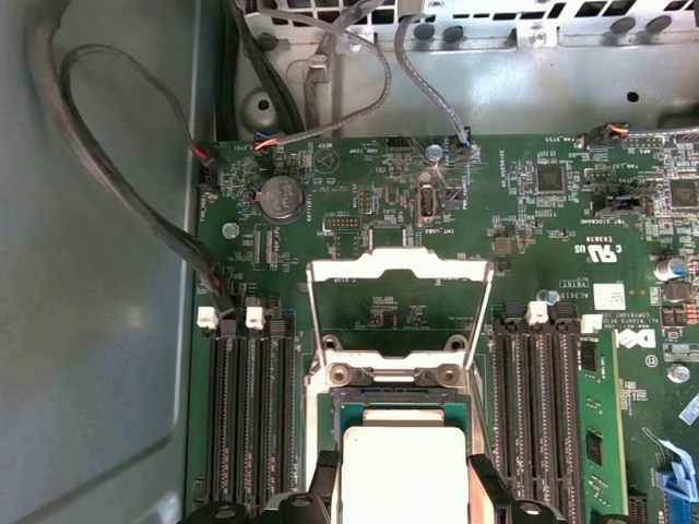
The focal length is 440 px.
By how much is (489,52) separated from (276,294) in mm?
162

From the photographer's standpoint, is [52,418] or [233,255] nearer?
[52,418]

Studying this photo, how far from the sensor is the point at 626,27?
214 millimetres

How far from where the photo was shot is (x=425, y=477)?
0.477 feet

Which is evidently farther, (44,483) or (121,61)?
(121,61)

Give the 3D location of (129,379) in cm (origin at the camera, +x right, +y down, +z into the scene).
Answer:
(-7.7, 3.9, 15.0)

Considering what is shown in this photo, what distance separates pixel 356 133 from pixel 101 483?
17.6 cm

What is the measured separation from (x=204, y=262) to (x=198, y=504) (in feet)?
0.35

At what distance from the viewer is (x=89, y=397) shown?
0.424 feet

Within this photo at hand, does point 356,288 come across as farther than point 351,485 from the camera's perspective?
Yes

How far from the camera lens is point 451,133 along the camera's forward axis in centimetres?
21.6

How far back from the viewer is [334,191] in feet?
0.66

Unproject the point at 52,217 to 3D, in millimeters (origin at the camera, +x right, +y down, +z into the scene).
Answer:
(-79, -13, 114)

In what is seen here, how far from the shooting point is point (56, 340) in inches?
4.55

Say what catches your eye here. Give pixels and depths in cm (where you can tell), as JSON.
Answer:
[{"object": "cpu cover", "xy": [399, 268]}, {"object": "green memory stick", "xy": [596, 438], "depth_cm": 16.3}]

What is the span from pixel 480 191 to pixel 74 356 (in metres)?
0.17

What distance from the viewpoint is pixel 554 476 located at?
175mm

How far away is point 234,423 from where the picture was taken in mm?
186
